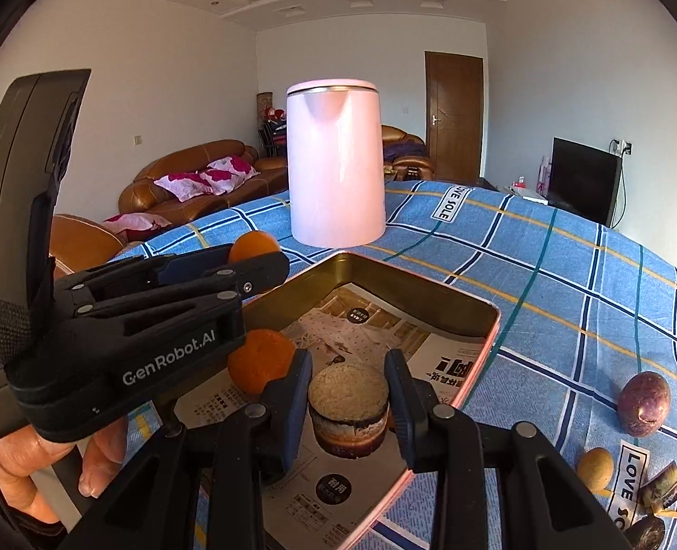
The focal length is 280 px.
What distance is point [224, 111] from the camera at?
The camera is 308.6 cm from point [224, 111].
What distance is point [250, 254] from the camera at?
The camera is 15.4 cm from point [250, 254].
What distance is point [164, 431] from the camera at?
The camera is 6.2 cm from point [164, 431].
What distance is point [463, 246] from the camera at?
The camera is 33.9 cm from point [463, 246].
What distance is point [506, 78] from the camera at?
The camera is 236.9 cm from point [506, 78].
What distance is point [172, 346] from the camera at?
The camera is 6.4 cm from point [172, 346].
